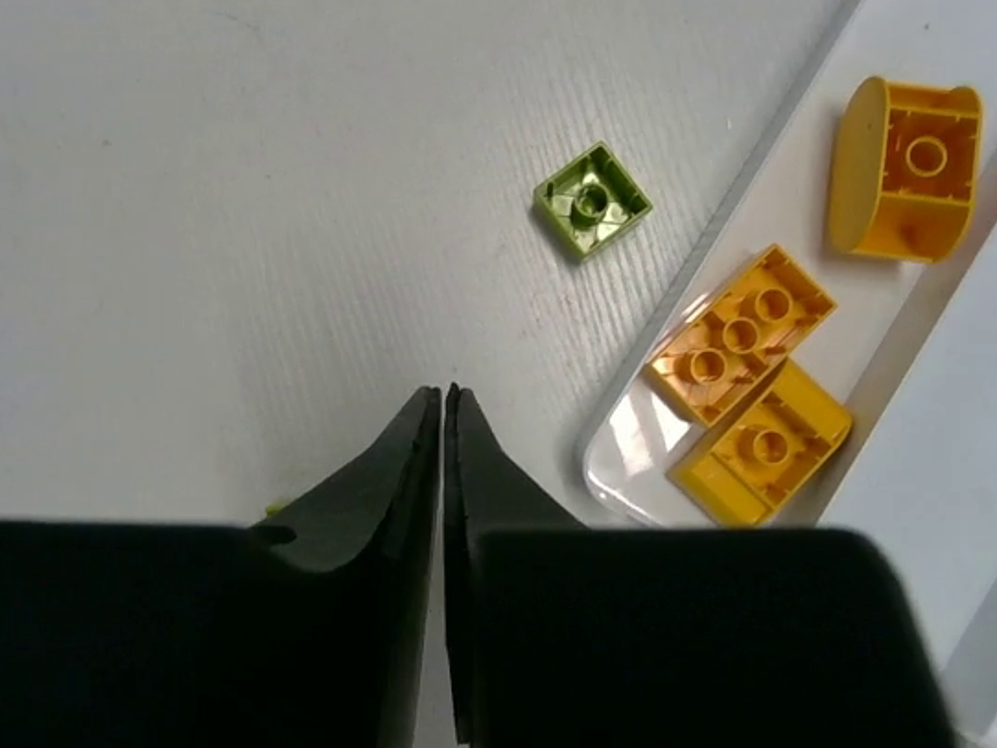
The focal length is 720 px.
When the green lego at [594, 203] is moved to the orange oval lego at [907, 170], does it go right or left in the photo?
Right
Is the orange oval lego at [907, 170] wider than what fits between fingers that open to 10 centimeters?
No
